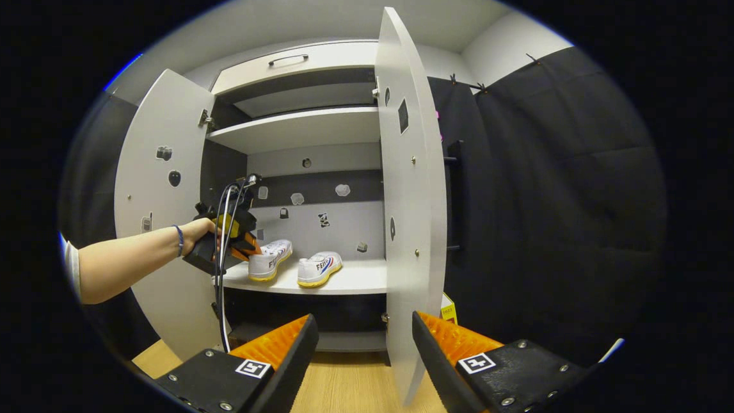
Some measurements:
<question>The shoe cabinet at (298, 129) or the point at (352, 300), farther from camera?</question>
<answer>point at (352, 300)</answer>
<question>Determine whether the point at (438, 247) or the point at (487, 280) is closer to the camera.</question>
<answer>point at (438, 247)</answer>
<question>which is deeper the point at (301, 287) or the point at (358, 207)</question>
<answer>point at (358, 207)</answer>
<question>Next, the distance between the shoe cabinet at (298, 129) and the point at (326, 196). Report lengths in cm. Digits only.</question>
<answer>30.1</answer>
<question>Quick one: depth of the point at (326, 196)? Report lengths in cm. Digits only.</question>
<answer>74.0</answer>
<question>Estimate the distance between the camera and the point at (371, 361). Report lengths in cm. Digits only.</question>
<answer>46.8</answer>
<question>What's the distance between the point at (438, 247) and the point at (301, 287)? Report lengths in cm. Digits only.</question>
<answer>42.7</answer>
